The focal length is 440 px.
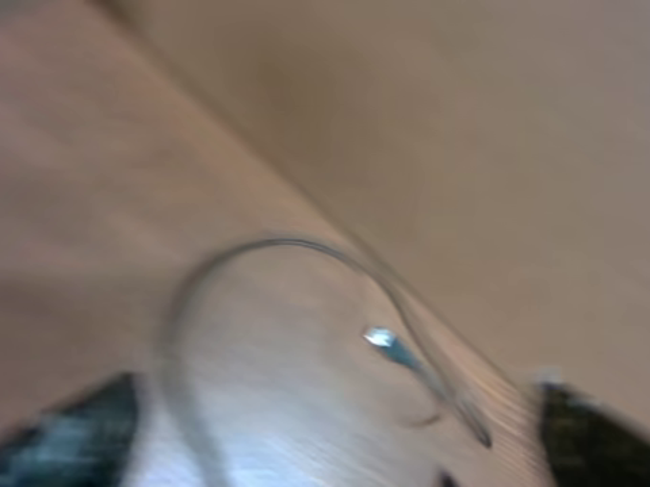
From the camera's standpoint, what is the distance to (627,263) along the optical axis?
26.6cm

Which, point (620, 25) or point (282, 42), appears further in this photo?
point (282, 42)

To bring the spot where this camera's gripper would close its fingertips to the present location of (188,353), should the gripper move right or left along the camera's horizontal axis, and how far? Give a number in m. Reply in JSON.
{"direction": "left", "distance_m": 0.094}

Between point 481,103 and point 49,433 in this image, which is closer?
point 49,433

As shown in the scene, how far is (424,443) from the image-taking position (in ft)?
1.18

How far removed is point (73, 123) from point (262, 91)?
132mm

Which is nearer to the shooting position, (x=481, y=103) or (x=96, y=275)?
(x=481, y=103)

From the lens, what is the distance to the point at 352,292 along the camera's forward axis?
37.0 centimetres

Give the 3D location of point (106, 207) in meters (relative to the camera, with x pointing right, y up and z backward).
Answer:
(-0.146, 0.024, -0.301)

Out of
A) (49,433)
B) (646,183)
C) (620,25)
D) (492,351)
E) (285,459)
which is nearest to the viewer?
(49,433)

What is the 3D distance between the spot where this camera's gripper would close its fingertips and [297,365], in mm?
241

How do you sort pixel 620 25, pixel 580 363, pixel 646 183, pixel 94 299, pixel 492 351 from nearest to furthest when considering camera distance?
pixel 620 25 < pixel 646 183 < pixel 94 299 < pixel 580 363 < pixel 492 351

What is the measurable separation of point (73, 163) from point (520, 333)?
0.37 metres

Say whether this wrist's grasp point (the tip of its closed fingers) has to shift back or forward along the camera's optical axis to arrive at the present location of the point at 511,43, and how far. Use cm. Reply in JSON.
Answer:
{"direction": "forward", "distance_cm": 12.3}

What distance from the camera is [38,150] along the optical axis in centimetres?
29.2

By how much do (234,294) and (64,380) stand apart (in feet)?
0.38

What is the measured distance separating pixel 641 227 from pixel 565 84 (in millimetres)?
100

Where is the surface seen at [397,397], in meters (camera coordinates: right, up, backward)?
(0.060, -0.127, -0.360)

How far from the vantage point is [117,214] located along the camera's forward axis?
302mm

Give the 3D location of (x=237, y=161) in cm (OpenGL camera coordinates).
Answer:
(-7.0, 6.6, -35.7)

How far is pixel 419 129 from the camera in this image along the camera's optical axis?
284 mm

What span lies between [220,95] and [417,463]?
0.34 meters

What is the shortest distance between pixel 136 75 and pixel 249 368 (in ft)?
0.77

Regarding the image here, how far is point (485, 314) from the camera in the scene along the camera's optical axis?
0.38 meters

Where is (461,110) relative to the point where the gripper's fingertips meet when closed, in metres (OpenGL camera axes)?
(0.078, 0.114, -0.163)

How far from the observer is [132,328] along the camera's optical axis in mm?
286

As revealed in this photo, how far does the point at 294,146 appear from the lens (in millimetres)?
360
